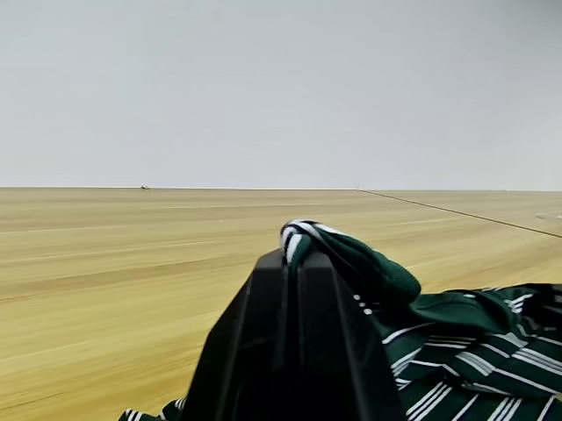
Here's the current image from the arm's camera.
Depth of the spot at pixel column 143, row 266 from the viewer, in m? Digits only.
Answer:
0.331
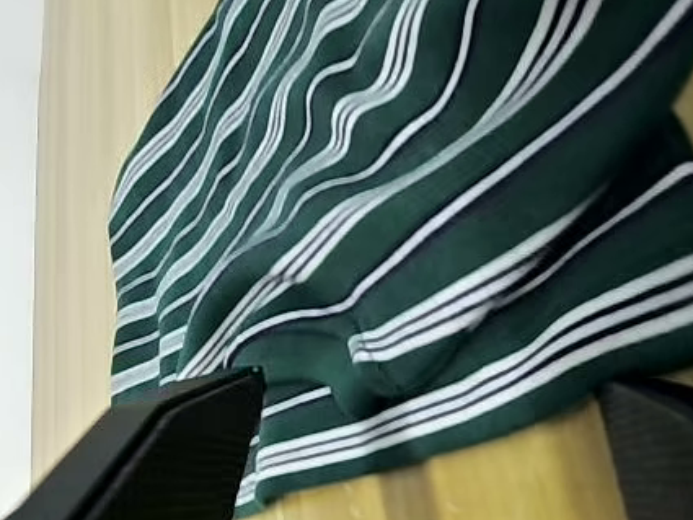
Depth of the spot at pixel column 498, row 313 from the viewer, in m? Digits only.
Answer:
0.108
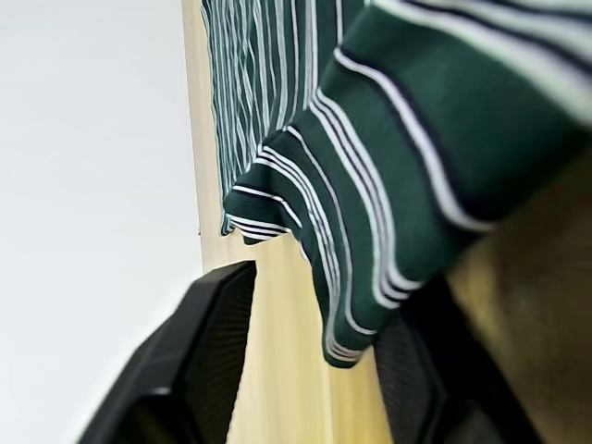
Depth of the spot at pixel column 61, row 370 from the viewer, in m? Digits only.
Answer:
0.633
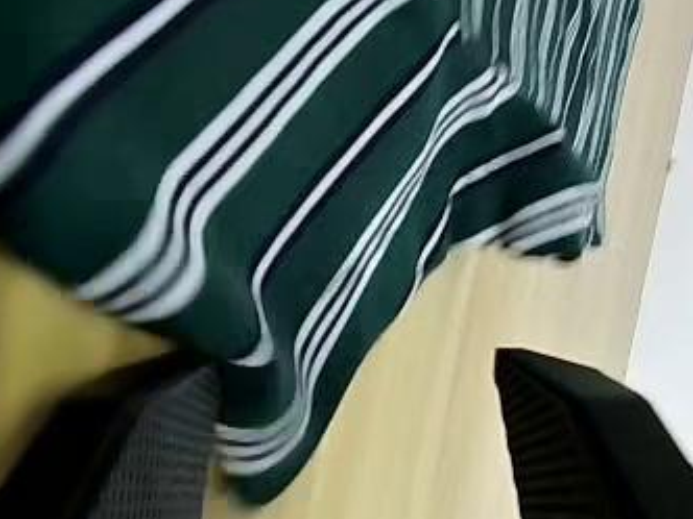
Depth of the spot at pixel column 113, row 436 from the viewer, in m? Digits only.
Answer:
0.070
